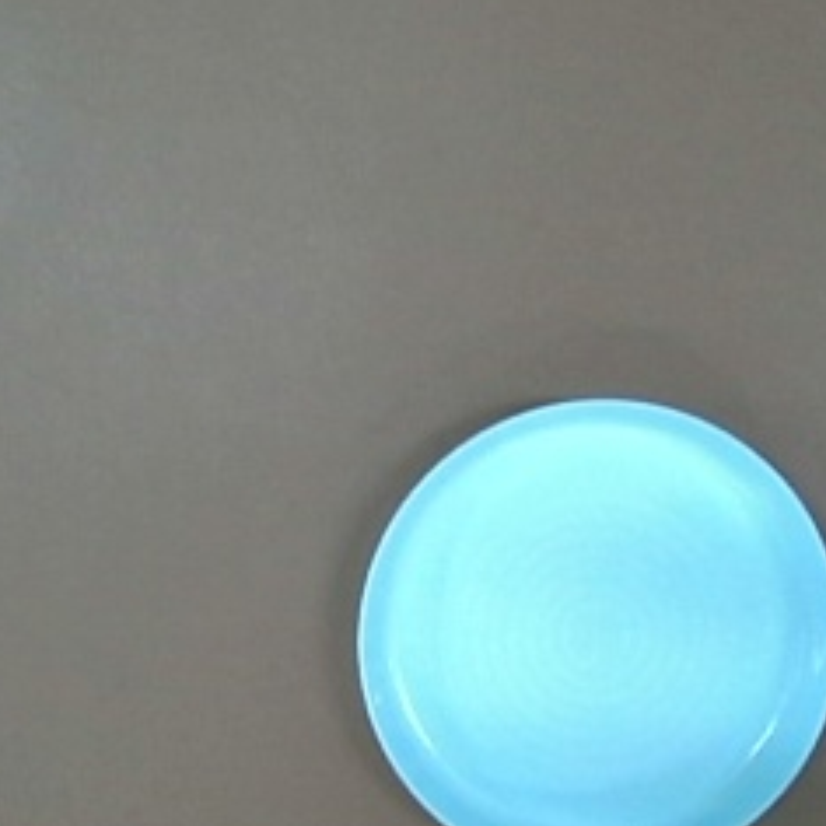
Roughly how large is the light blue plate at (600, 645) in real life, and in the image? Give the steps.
Physical size ≈ 18.6 cm
Opposite edges: (428, 810), (767, 471)
Apparent size = sqrt((767 - 428)^2 + (810 - 471)^2) = 479 px
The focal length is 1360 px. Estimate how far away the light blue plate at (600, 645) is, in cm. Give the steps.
Depth = focal length * physical size / apparent size = 1360 * 18.6 / 479 = 52.8 cm
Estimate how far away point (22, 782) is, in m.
0.54
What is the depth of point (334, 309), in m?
0.52
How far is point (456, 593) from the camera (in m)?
0.53
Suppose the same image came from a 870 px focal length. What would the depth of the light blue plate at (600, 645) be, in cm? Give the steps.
Depth = focal length * physical size / apparent size = 870 * 18.6 / 479 = 33.8 cm
